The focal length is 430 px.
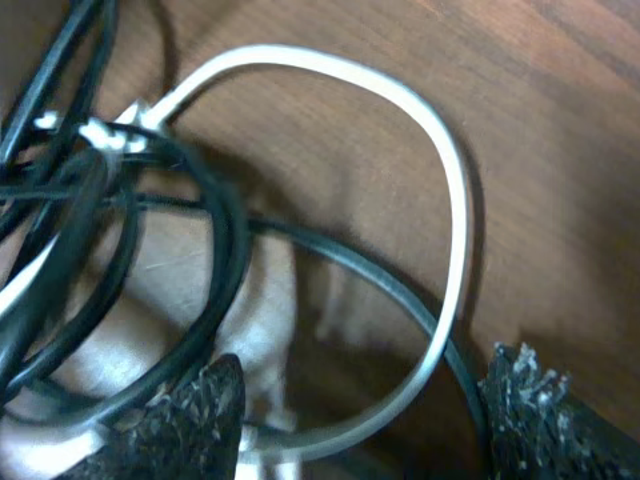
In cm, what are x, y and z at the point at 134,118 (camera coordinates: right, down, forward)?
(-5.8, -3.9, 14.2)

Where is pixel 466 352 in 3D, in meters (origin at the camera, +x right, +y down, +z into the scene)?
(0.038, 0.029, 0.109)

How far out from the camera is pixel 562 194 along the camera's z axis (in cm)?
11.3

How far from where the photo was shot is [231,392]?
9.0 cm

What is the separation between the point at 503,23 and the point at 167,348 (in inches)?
5.41

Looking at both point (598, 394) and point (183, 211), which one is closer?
point (598, 394)

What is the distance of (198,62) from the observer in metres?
0.143

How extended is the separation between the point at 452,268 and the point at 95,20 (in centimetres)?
14.4

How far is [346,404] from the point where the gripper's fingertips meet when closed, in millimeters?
19

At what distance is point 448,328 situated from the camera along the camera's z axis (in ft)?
0.359

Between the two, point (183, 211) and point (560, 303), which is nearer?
point (560, 303)

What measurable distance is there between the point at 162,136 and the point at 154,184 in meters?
0.015

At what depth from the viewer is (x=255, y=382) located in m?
0.117

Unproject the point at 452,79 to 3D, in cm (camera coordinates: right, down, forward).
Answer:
(4.0, -4.8, 12.6)

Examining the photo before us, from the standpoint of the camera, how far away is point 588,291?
106 millimetres

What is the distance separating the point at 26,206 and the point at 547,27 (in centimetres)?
16.2

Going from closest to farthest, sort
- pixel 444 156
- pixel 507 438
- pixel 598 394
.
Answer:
pixel 507 438
pixel 598 394
pixel 444 156

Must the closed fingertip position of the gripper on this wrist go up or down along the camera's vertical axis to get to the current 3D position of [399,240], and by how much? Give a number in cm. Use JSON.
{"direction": "up", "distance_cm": 3.4}

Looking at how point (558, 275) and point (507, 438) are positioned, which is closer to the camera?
point (507, 438)

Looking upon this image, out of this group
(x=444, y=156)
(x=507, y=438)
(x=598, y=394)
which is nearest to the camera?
(x=507, y=438)

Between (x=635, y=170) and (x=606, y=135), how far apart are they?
0.041ft

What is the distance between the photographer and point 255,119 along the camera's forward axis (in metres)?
0.135

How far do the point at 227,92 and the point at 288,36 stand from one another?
27mm

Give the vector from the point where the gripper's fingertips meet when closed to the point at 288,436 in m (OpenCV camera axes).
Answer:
(-0.016, 0.016, 0.018)

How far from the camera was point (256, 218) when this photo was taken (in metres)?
0.127

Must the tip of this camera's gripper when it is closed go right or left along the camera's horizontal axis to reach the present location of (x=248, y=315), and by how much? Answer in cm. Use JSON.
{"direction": "left", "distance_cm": 2.7}

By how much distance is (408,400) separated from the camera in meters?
0.109
